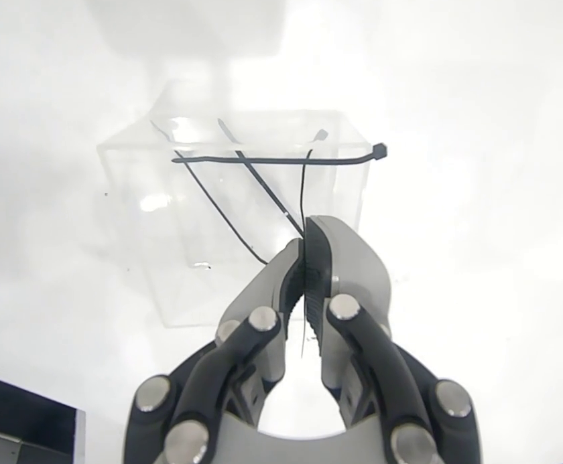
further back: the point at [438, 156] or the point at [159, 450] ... The point at [438, 156].
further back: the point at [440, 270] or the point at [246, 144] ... The point at [440, 270].
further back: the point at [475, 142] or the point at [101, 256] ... The point at [101, 256].
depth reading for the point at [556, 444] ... 37.3 centimeters.
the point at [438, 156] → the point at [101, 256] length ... 19.4 centimeters.
